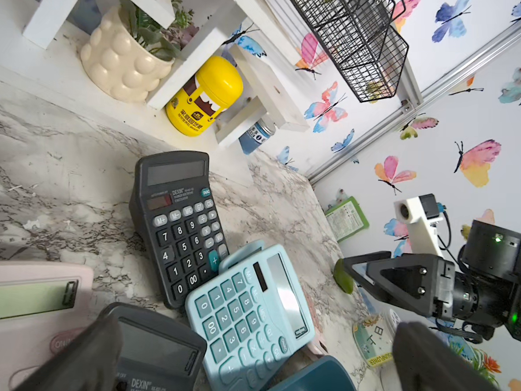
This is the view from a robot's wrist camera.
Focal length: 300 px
How far laterally do the gripper fingers have to travel to be aligned with the keys-up blue calculator seen at column 247, row 309? (Unit: cm)
left by 0.9
am i left of the black calculator seen at column 170, row 204
(Y/N)
N
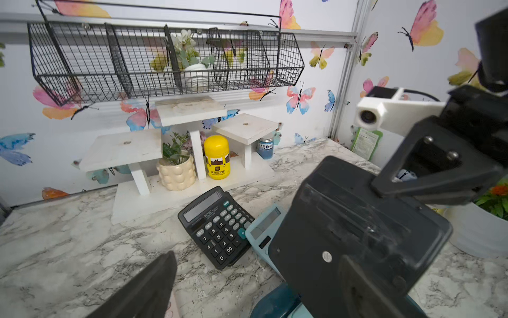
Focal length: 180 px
How far laterally do the gripper fingers have to travel to be aligned with the black calculator? (Unit: cm)
left by 9.4
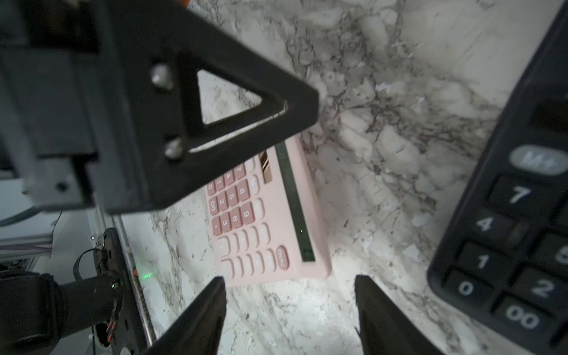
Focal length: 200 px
How far laterally do the gripper fingers have to travel to be aligned with the black calculator? (Unit: cm)
right by 10.5
